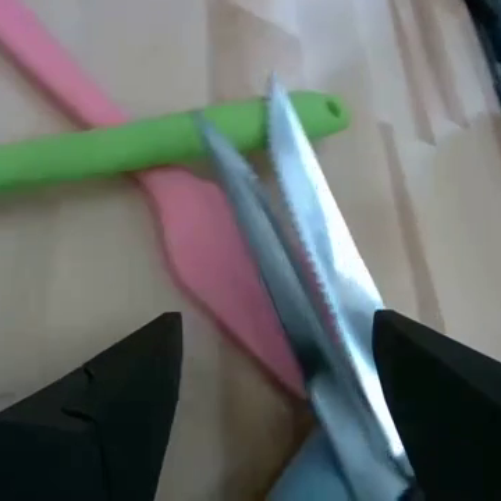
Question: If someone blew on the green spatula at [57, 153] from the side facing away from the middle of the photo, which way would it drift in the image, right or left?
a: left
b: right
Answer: b

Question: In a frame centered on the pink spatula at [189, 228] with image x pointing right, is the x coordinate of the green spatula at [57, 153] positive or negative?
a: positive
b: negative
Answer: b

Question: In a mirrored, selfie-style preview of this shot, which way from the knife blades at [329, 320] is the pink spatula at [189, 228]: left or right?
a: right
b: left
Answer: a

